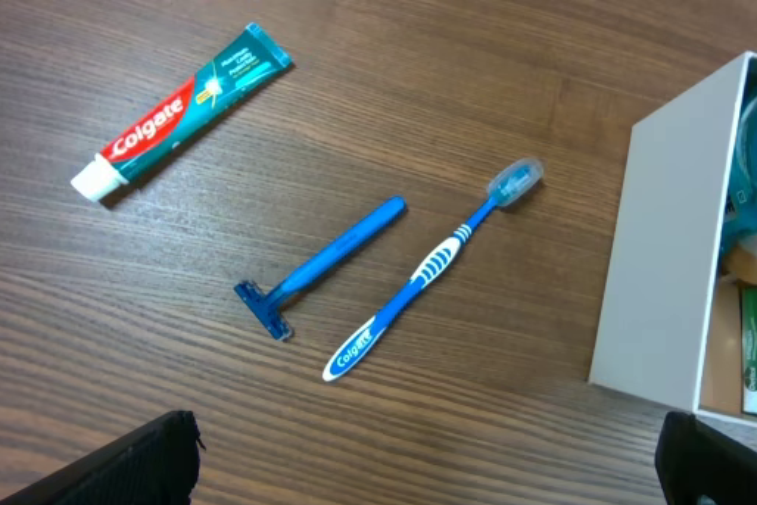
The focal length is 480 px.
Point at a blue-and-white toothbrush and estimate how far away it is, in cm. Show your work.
Location: (520, 175)
Edges: (323, 373), (535, 160)
Size in the image = sqrt((535 - 323)^2 + (373 - 160)^2) = 301 px
Physical size ≈ 18.6 cm
Distance from the camera = focal length * physical size / size in the image = 480 * 18.6 / 301 = 29.7 cm
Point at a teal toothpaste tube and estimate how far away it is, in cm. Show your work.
Location: (251, 59)
Edges: (89, 198), (273, 41)
Size in the image = sqrt((273 - 89)^2 + (198 - 41)^2) = 242 px
Physical size ≈ 14.2 cm
Distance from the camera = focal length * physical size / size in the image = 480 * 14.2 / 242 = 28.2 cm
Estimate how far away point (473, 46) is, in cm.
32.7
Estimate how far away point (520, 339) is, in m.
0.31
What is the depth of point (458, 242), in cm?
30.0
